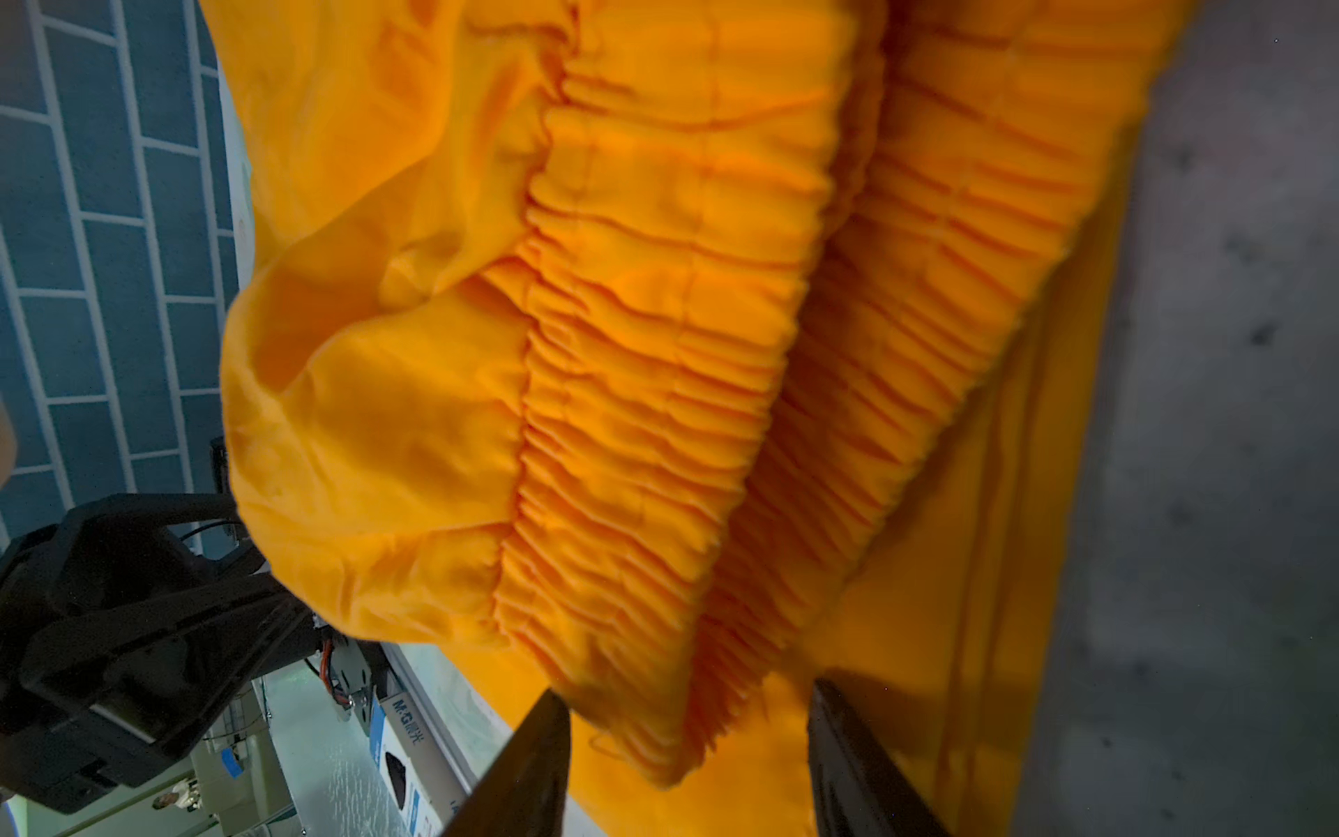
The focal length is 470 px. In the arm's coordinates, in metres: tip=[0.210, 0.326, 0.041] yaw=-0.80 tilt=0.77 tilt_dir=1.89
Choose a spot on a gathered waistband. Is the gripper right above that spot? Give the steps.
Gathered waistband: pixel (653, 434)
Where the gripper would land: (674, 703)
Offset right in the picture: about 0.011 m (measured parallel to the ground, though from here the point appears left of the landing spot)
Offset up in the picture: about 0.054 m
Picture right, in the arm's axes = (cos(yaw), sin(yaw)) = (cos(-0.80), sin(-0.80)) = (0.697, -0.717)
Picture up, in the arm's axes = (-sin(yaw), cos(yaw)) = (0.717, 0.697)
Move = offset right * picture right + offset up * picture up = 0.011 * (0.697, -0.717) + 0.054 * (0.717, 0.697) = (0.046, 0.030) m
New position = tip + move = (0.210, 0.326) + (0.046, 0.030) = (0.256, 0.356) m
Length of the move = sqrt(0.046^2 + 0.030^2) = 0.055 m
Lined up (within 0.02 m)? 0.055 >= 0.02, so no
